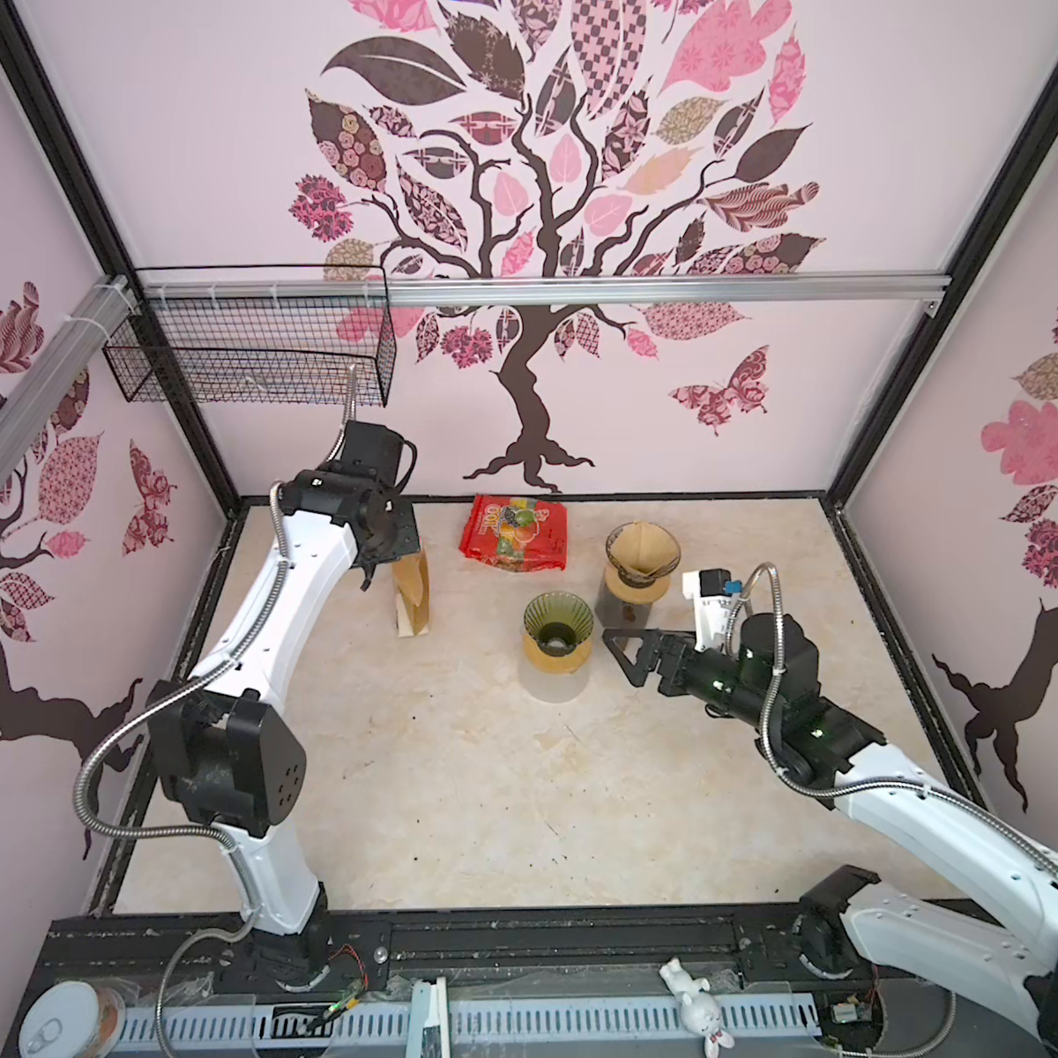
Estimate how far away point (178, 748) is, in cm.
47.1
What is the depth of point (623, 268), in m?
0.943
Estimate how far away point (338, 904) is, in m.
0.793
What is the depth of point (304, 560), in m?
0.542
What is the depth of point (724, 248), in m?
0.927
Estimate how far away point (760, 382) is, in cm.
111.5
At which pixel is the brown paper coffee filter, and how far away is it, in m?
(643, 547), 0.978 m
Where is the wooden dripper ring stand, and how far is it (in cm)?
(621, 589), 96.7 cm
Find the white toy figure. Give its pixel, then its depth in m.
(695, 995), 0.704 m
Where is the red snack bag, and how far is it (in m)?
(507, 532), 1.117 m
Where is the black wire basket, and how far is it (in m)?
(225, 337), 0.969 m
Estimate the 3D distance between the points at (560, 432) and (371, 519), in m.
0.647
